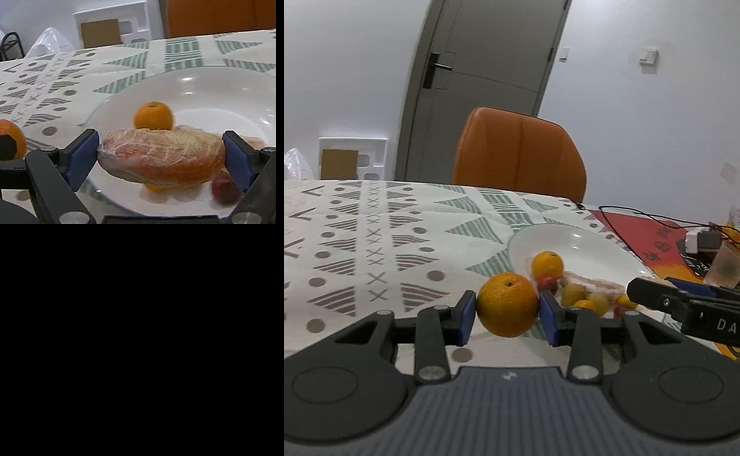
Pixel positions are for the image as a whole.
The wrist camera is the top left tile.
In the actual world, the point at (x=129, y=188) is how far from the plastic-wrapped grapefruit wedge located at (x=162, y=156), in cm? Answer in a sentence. The distance of the point at (x=129, y=188) from the plastic-wrapped grapefruit wedge located at (x=162, y=156) is about 13.2 cm.
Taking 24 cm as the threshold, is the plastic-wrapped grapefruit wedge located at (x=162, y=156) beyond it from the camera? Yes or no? No.
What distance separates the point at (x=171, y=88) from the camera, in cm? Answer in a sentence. The camera sees the point at (x=171, y=88) at a depth of 32.3 cm.
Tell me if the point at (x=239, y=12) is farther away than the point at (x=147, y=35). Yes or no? No.
